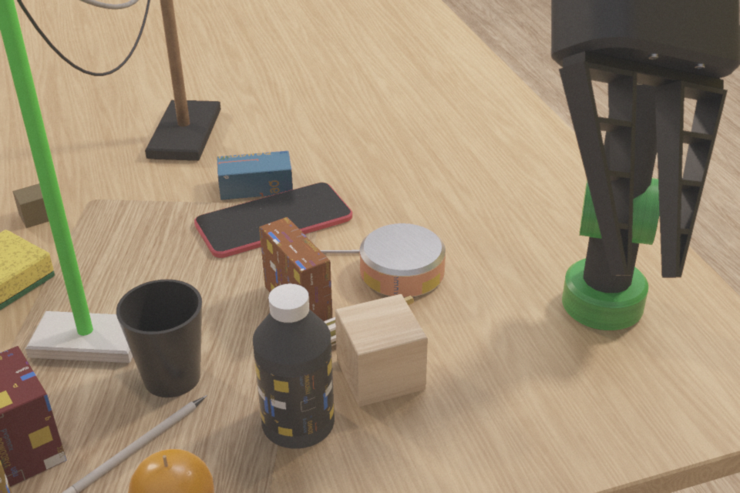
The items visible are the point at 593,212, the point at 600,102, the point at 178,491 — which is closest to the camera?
the point at 178,491

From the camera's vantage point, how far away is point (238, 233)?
39.70 inches

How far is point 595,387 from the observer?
836 millimetres

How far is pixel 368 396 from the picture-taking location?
81.5 cm

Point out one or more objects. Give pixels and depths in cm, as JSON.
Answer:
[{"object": "phone", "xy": [247, 216], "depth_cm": 103.2}, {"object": "block", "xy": [31, 206], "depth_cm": 102.3}]

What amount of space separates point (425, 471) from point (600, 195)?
35.2cm

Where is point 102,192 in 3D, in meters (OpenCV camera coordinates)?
(-0.304, -0.062, 1.091)

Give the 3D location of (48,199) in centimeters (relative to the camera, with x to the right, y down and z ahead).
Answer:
(-26.3, -3.8, 78.2)

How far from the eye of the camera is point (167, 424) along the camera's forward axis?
79.5 cm

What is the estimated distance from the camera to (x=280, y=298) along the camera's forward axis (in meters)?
0.72

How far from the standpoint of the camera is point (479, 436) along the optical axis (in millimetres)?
792

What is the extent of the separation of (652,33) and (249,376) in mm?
501

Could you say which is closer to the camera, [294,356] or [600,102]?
[294,356]

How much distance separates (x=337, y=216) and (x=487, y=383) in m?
0.28

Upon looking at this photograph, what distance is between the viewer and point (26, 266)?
0.93m

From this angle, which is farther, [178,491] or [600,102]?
[600,102]

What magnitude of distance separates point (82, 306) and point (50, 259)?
12.4 cm

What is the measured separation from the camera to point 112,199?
107.9cm
